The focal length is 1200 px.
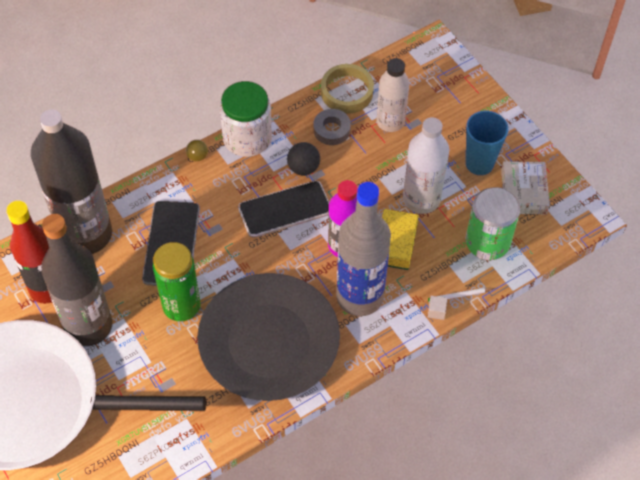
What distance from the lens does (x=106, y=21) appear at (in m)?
3.168

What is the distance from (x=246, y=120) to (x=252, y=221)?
6.52 inches

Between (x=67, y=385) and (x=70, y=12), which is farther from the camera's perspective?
(x=70, y=12)

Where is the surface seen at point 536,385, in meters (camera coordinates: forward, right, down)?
(2.635, 0.477, 0.321)

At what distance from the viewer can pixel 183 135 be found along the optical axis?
2977mm

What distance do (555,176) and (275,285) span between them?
52.0 centimetres

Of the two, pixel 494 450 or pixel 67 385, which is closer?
pixel 67 385

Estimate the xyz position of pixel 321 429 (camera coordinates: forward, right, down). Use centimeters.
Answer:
(257.7, 0.3, 40.8)

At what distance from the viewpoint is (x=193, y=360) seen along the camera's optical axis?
1843 mm

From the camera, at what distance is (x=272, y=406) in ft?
5.922

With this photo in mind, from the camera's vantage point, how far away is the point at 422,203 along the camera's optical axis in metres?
1.959

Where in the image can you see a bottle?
(28,250)

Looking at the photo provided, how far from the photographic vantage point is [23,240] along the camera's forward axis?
1750 millimetres

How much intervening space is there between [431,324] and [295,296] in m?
0.218

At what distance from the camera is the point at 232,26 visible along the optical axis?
3162 millimetres

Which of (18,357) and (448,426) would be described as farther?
(448,426)

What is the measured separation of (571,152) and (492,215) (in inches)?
46.28

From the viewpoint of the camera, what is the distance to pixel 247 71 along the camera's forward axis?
3084 millimetres
